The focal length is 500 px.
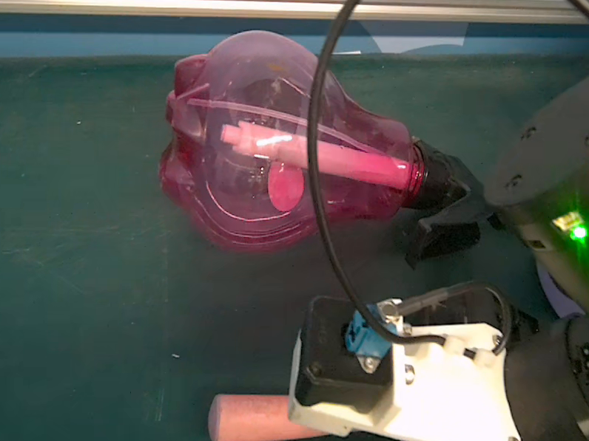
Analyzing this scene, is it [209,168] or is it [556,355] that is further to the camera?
[209,168]

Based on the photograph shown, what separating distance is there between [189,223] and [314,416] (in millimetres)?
232

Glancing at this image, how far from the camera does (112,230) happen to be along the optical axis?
0.38 metres

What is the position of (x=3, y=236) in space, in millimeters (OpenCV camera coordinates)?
(-200, 9, 372)

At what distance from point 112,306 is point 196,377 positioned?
0.07 m

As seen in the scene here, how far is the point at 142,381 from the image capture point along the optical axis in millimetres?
320

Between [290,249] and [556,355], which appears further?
[290,249]

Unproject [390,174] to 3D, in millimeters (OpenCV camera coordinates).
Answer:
(71, -31, 353)

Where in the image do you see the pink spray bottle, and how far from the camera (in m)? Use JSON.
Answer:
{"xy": [259, 152], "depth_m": 0.303}

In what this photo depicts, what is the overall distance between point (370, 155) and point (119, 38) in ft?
1.01

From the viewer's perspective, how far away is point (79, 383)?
31.6cm

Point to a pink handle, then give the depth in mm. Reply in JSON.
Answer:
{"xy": [251, 418], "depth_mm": 275}

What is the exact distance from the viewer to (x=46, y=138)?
17.07 inches

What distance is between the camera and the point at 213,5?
1.549 feet

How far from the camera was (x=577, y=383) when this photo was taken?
0.18 m

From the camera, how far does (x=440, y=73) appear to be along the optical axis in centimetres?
56.1

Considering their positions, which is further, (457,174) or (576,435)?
(457,174)

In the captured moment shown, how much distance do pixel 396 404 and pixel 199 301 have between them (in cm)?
19.9

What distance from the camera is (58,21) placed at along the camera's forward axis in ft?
1.60
